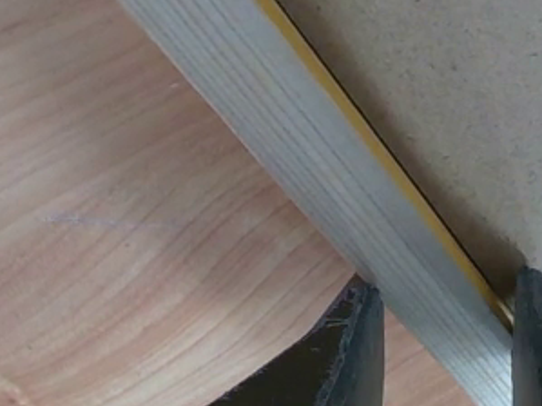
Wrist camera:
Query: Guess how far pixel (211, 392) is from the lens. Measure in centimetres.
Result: Pixel (211, 392) sits about 17.4 cm away.
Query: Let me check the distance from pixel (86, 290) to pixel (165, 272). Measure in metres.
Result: Just about 0.015 m.
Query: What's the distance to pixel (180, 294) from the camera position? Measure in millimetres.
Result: About 159 mm.
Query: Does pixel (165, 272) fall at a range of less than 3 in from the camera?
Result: Nope.
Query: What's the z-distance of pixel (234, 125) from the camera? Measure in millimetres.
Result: Approximately 127 mm.
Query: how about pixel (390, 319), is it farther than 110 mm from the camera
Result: Yep.
